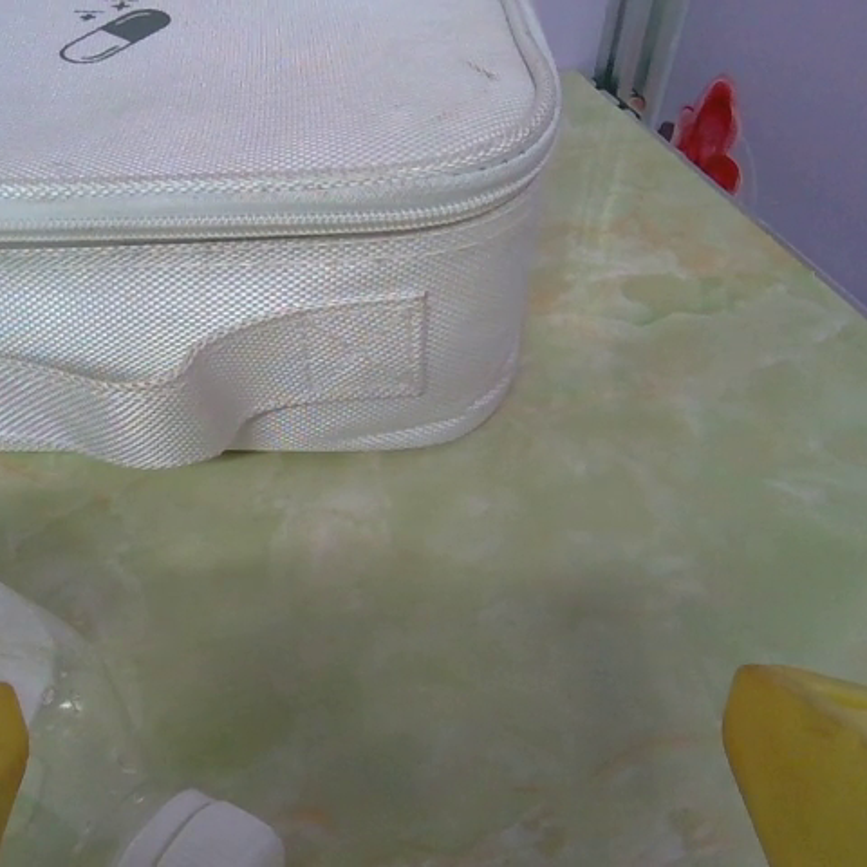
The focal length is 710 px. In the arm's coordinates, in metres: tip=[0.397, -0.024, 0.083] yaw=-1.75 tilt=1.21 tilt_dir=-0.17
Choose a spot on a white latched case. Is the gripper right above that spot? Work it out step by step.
White latched case: at (139, 233)
Going straight down, the gripper lands at: (386, 853)
Gap right in the picture ≈ -0.049 m
Gap up in the picture ≈ 0.102 m
Picture right, in the arm's axes = (cos(yaw), sin(yaw)) = (cos(-1.75), sin(-1.75)) = (-0.178, -0.984)
Picture up, in the arm's axes = (-sin(yaw), cos(yaw)) = (0.984, -0.178)
Move = gap right · picture right + gap up · picture up = -0.049 · (-0.178, -0.984) + 0.102 · (0.984, -0.178) = (0.109, 0.030) m
Goal = tip + move = (0.397, -0.024) + (0.109, 0.030) = (0.506, 0.006) m
Distance to move = √(0.109² + 0.030²) = 0.113 m
Lined up (within 0.02 m)? 0.113 ≥ 0.02, so no
